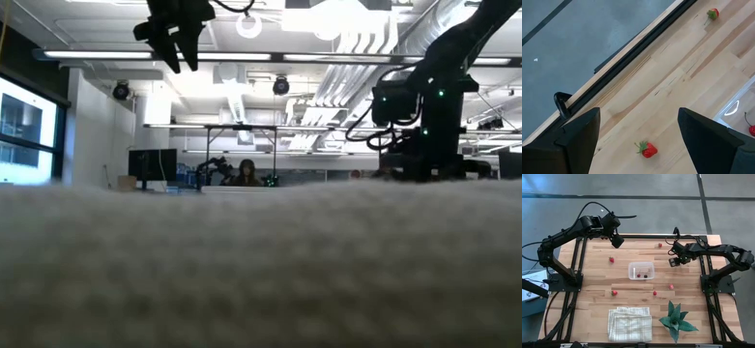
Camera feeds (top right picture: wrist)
Checking: how far is the strawberry near [648, 149] from my camera right now (m)? Leave out the unit.
0.35
which one closer to camera, the surface at [653, 88] or the surface at [548, 36]?
surface at [653, 88]
Checking: how far is the surface at [523, 25] from my camera right now (m)? Leave out the unit.
1.55
